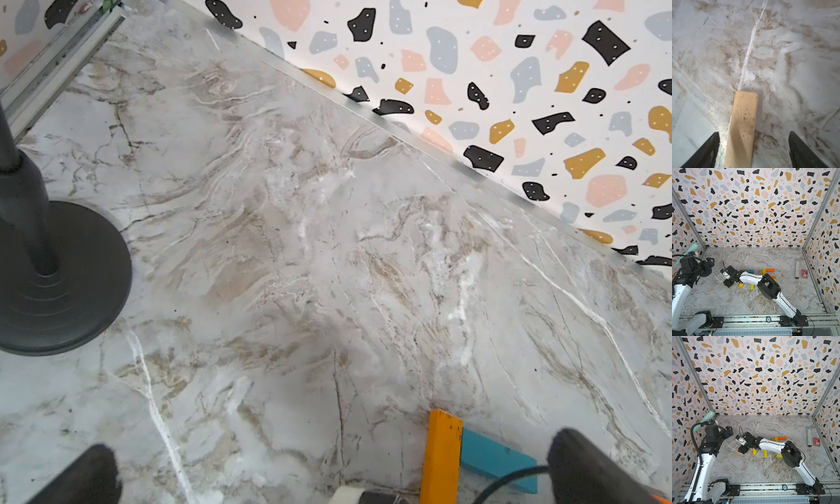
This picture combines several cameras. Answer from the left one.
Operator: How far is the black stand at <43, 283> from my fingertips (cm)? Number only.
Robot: 29.2
